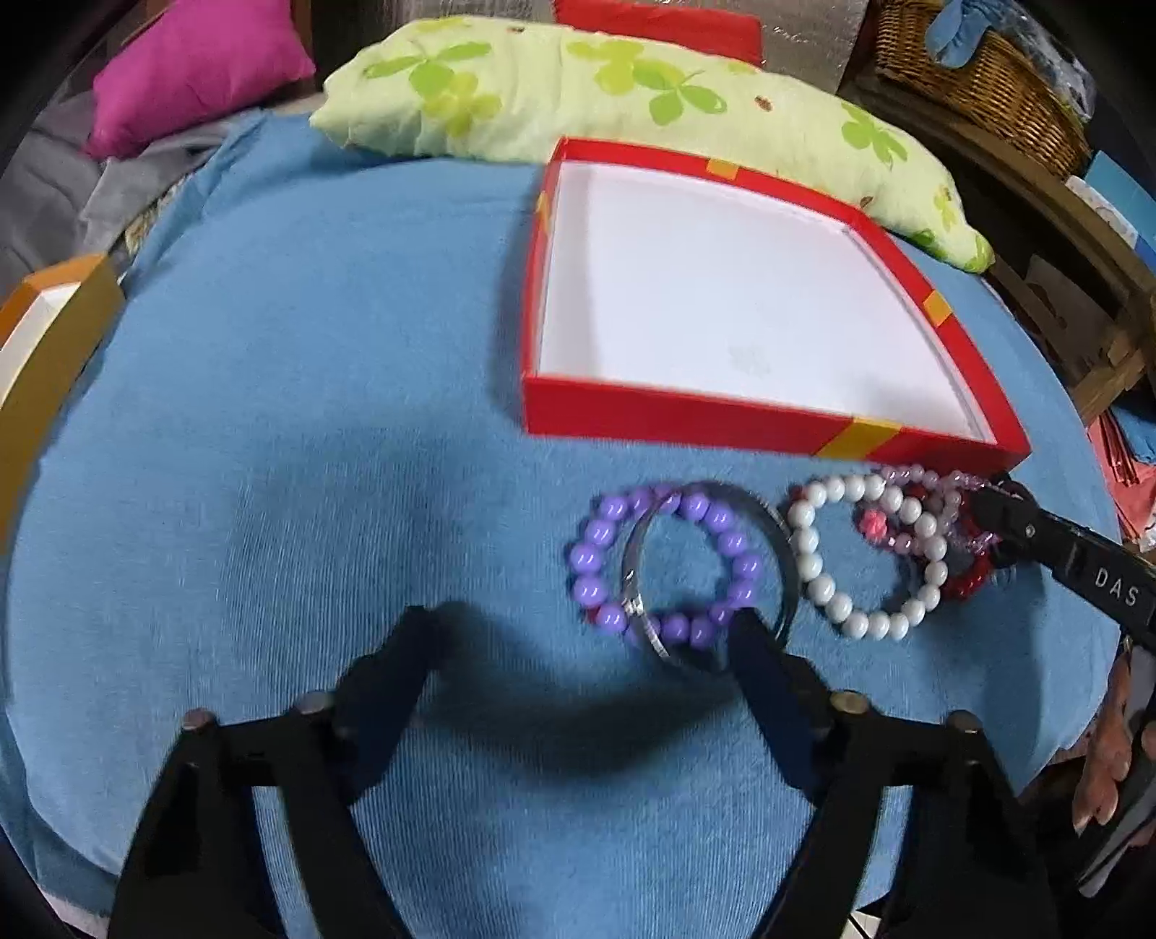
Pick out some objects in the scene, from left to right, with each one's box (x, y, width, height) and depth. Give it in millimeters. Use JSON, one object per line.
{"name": "red and white box", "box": [521, 139, 509, 336], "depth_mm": 191}
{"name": "purple bead bracelet", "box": [568, 484, 197, 165], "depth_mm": 120}

